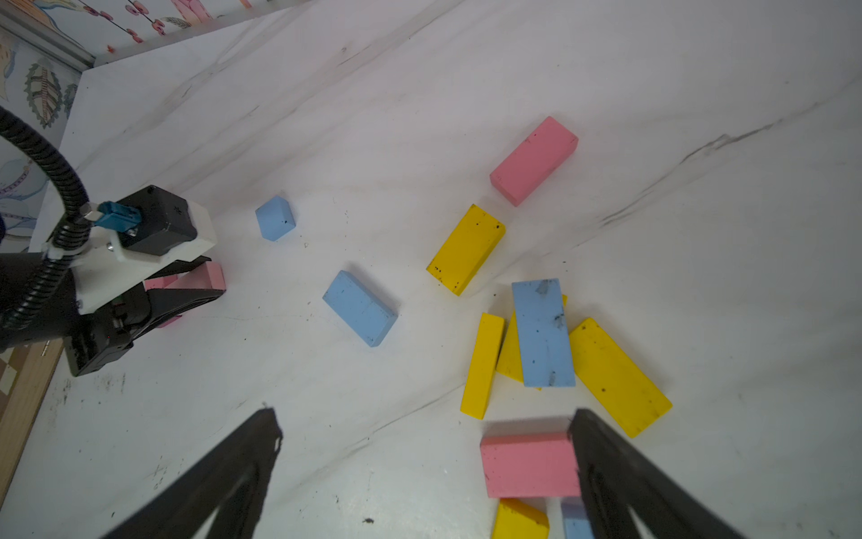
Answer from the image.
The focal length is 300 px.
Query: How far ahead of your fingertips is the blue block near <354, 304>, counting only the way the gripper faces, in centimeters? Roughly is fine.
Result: Roughly 14 cm.
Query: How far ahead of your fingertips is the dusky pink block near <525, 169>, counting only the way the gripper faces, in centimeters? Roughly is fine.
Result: Roughly 17 cm.
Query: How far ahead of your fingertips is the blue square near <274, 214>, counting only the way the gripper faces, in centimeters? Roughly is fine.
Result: Roughly 21 cm.
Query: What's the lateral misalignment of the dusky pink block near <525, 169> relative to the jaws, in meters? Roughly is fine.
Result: Estimate: 0.08 m right.
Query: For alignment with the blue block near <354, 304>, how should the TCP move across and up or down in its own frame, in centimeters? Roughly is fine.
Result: You'd move 6 cm left and 5 cm down.
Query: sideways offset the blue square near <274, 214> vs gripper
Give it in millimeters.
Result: Around 144 mm left.
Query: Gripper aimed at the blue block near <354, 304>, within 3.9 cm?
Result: Nope.
